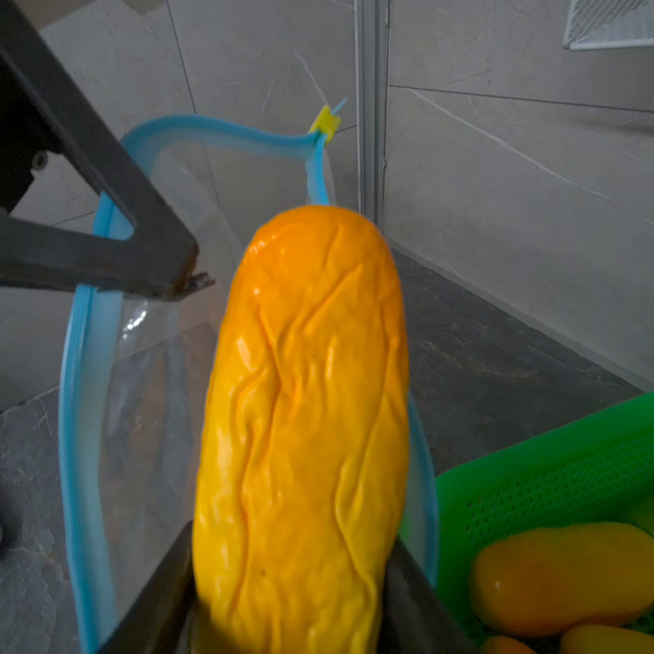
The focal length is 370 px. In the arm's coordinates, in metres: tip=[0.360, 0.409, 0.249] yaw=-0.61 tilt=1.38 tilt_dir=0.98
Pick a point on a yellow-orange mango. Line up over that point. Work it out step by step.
Yellow-orange mango: pixel (304, 424)
Going straight down, the gripper lands at: (296, 536)
Offset right in the image ~ 0.006 m
Offset up in the image ~ 0.000 m
Image right, in the arm's axes = (cos(yaw), sin(yaw)) = (cos(-0.61), sin(-0.61)) = (0.820, -0.573)
Image up, in the arm's axes = (-sin(yaw), cos(yaw)) = (0.573, 0.820)
Move = offset right * image right + offset up * image up = 0.006 * (0.820, -0.573) + 0.000 * (0.573, 0.820) = (0.005, -0.003) m
Target = tip + move = (0.360, 0.409) + (0.005, -0.003) = (0.365, 0.406) m
Distance to move = sqrt(0.005**2 + (-0.003)**2) = 0.006 m
Lined up before the move (within 0.02 m)? 0.006 < 0.02, so yes
